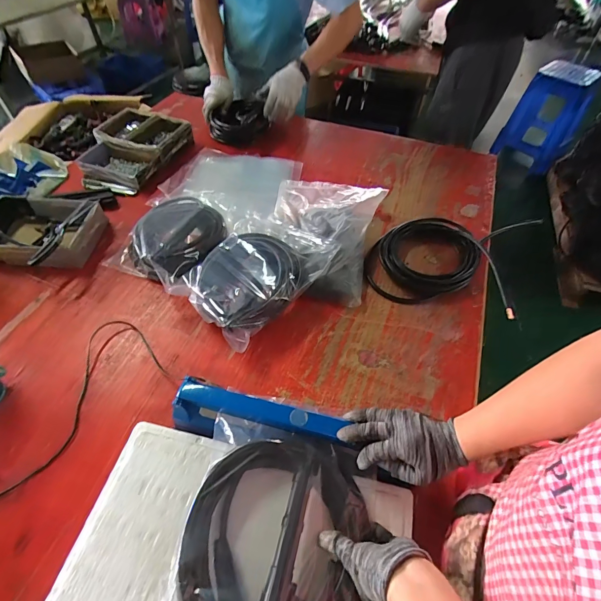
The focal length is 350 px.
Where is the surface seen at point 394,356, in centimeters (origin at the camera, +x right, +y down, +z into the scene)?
(18.4, 11.1, 68.7)

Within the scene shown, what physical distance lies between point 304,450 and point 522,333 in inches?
52.88

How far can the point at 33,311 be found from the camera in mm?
731

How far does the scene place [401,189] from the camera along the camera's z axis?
3.280 feet

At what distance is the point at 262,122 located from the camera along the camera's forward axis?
1.07 m

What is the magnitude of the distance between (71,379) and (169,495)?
326 millimetres

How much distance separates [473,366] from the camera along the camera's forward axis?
0.66m

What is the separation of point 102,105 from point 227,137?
2.277 feet

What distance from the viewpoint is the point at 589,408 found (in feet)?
1.15

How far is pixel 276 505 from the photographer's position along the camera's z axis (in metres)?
0.48

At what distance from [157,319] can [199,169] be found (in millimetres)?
522

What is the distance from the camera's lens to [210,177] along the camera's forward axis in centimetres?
101.5

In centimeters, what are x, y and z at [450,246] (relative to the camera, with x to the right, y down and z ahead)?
(35.6, -12.7, 83.3)

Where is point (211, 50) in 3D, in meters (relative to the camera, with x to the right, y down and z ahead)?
(-0.297, -0.836, 1.169)

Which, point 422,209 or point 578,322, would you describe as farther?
point 578,322

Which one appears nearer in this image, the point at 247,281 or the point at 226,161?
the point at 247,281

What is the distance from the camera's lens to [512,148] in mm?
1897

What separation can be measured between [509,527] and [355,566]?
0.16 m

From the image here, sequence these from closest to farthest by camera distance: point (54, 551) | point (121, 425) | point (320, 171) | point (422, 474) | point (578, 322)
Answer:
1. point (422, 474)
2. point (54, 551)
3. point (121, 425)
4. point (320, 171)
5. point (578, 322)

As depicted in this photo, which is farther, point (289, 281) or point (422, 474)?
point (289, 281)

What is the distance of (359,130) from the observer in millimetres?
1140

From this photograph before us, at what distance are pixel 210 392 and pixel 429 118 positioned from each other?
114.5 centimetres

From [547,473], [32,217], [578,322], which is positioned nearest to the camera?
[547,473]
